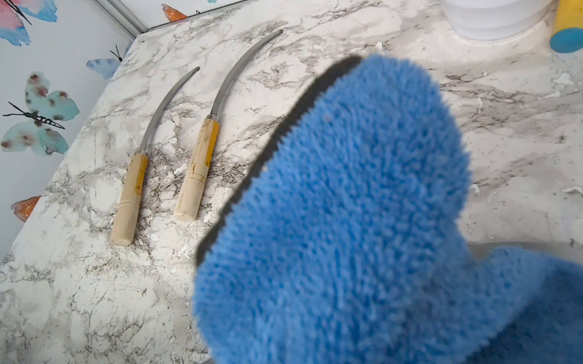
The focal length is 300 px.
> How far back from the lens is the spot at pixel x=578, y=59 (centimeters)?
around 22cm
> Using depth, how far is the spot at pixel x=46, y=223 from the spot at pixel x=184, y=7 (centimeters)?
around 46cm
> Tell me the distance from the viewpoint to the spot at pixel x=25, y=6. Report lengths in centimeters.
around 61cm
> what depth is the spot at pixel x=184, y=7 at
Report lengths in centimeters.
around 65cm
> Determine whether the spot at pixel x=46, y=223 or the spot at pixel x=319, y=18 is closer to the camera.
the spot at pixel x=319, y=18
